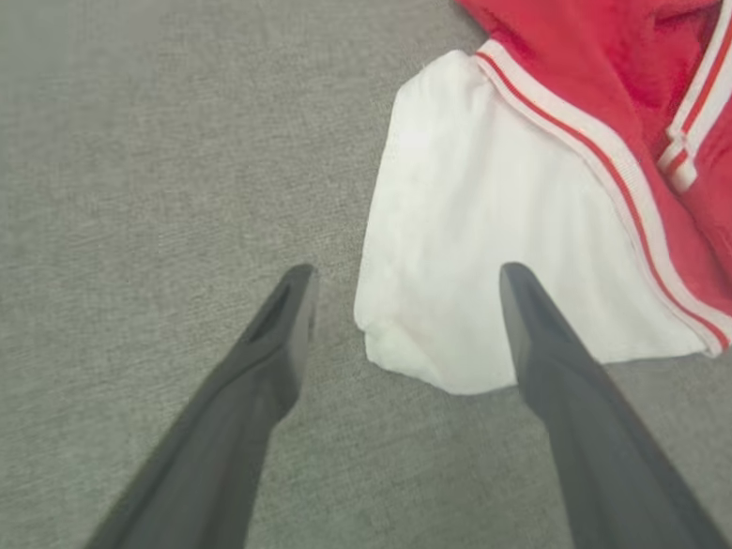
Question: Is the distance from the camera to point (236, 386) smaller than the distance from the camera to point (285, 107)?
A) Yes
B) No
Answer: A) Yes

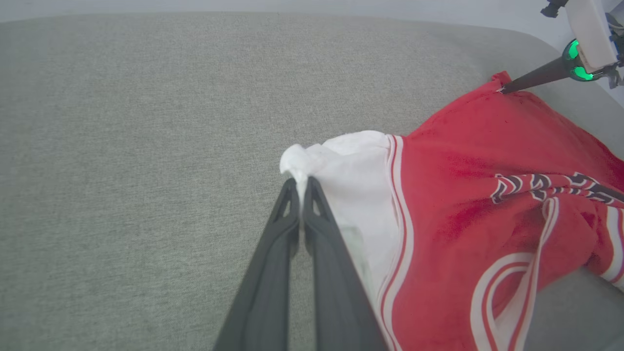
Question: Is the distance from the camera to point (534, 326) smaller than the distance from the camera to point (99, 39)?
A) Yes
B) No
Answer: A) Yes

